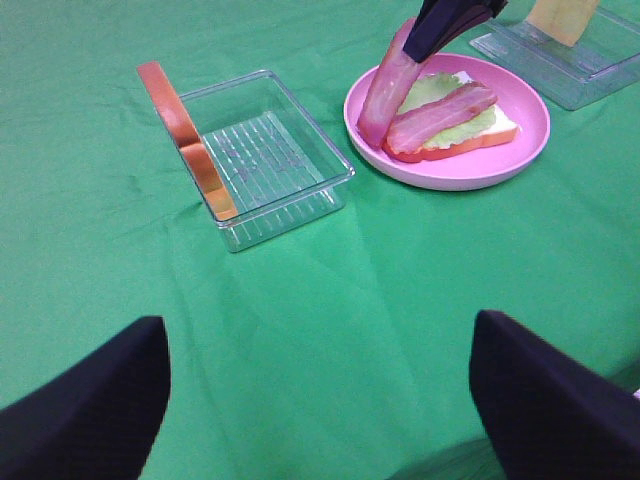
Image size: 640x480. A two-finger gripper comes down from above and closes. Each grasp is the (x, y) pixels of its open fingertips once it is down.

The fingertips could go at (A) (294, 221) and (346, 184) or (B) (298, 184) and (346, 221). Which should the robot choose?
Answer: B

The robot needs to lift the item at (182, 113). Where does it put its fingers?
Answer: [[291, 155], [337, 138]]

